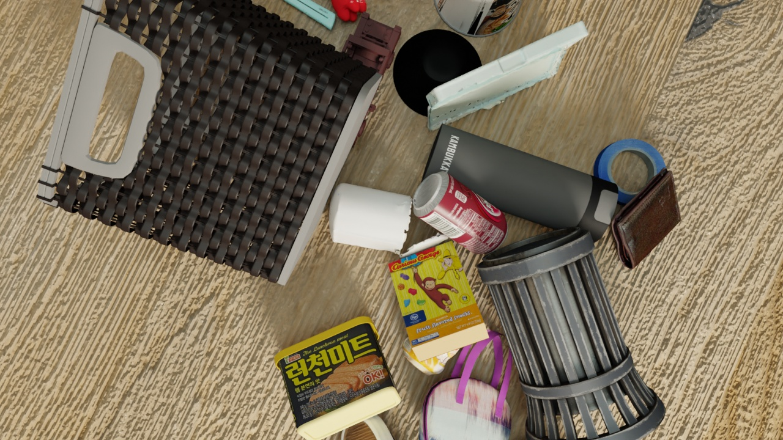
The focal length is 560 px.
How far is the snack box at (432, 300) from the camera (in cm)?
69.8
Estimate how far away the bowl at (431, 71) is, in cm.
74.5
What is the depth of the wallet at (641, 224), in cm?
72.5
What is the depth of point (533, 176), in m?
0.686
